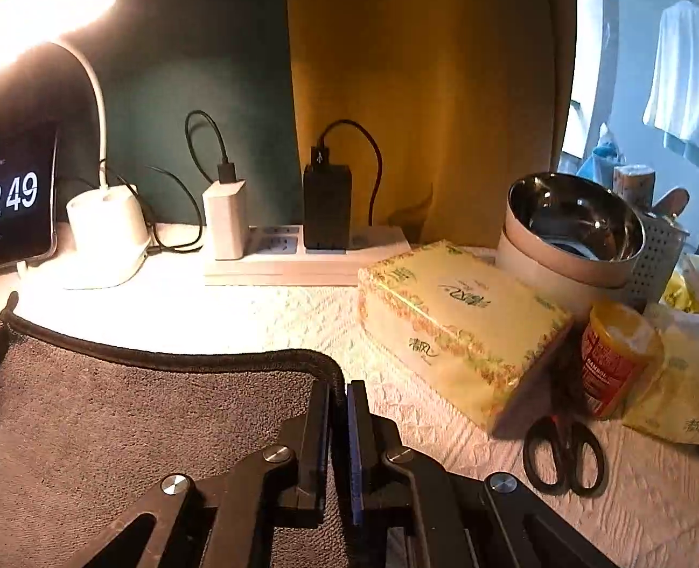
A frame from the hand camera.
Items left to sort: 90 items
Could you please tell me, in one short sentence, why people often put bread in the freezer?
Freezing bread helps it keep for longer.
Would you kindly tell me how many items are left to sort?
There are 90 items left to sort.
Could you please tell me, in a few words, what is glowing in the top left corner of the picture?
A white desk lamp
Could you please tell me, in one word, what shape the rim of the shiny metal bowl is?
Round
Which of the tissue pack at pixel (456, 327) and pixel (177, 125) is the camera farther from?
pixel (177, 125)
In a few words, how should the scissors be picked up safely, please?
By the handles, blades closed
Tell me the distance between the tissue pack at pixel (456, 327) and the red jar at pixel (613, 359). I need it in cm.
10.6
